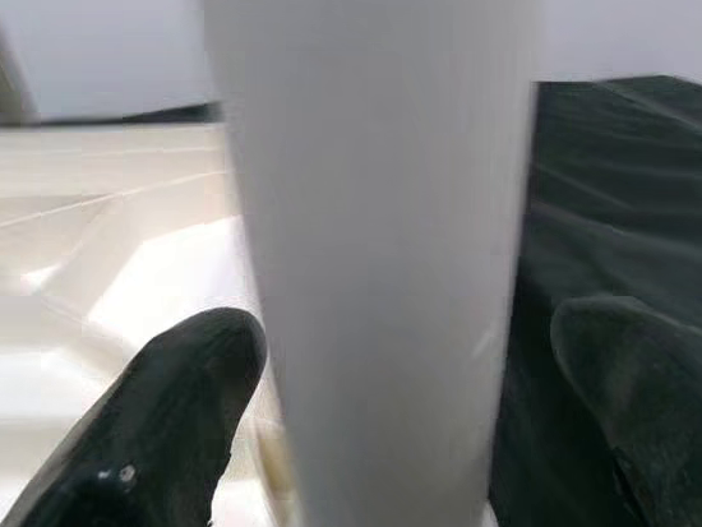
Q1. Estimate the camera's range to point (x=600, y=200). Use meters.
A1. I'd estimate 0.302 m.

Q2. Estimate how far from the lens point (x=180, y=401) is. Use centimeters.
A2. The depth is 6.9 cm.

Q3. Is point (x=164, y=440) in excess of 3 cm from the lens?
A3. yes

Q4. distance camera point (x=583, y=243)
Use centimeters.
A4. It's roughly 26.0 cm from the lens.

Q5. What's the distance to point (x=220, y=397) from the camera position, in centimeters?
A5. Depth: 7.6 cm.

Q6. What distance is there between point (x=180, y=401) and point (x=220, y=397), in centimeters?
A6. Looks like 0.8 cm.

